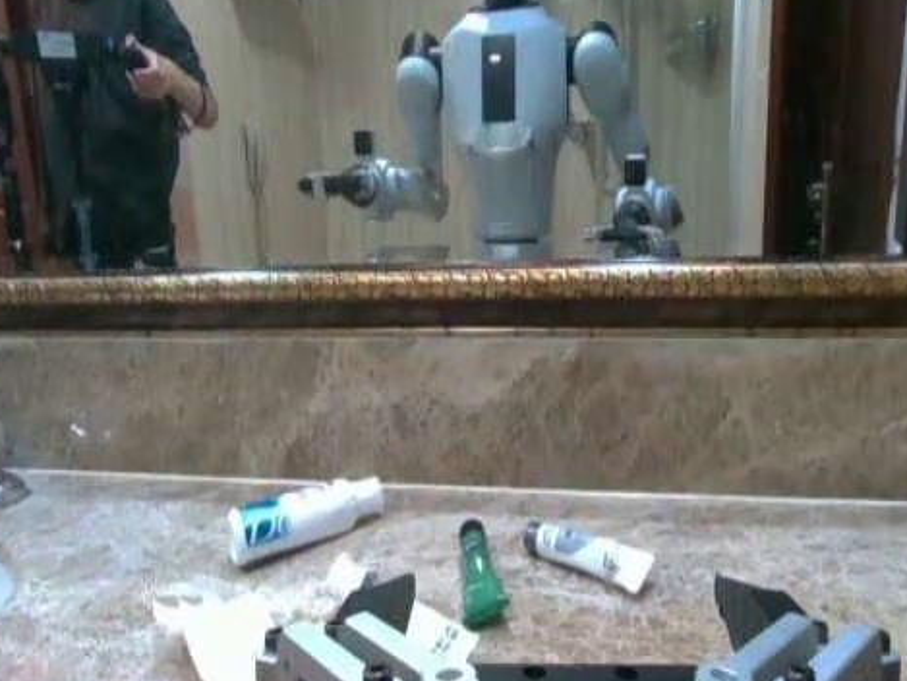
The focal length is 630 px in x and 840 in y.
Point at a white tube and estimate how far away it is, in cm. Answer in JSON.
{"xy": [625, 565], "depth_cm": 49.9}
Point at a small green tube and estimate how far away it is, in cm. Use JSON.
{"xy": [486, 598], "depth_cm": 47.4}
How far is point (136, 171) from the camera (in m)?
1.59
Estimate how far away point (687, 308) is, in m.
0.59
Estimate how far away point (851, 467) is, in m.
0.59
